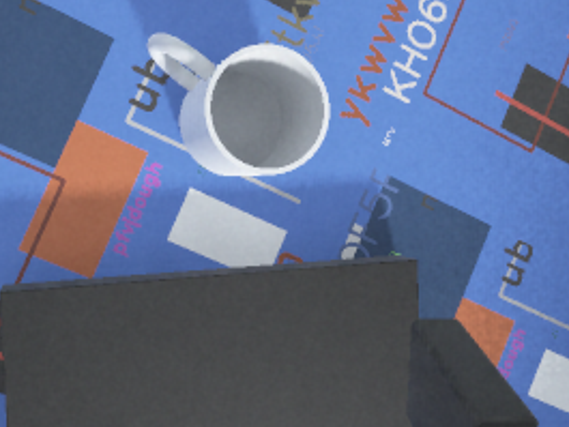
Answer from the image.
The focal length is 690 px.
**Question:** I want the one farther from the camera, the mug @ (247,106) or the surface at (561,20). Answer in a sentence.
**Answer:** That's the surface at (561,20).

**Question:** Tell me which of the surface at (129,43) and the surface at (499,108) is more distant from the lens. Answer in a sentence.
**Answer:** I'd go with the surface at (499,108).

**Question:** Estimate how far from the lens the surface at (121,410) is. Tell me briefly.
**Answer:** Somewhere near 38.9 centimeters.

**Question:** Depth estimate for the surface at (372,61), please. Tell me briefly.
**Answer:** 46.0 centimeters from the camera.

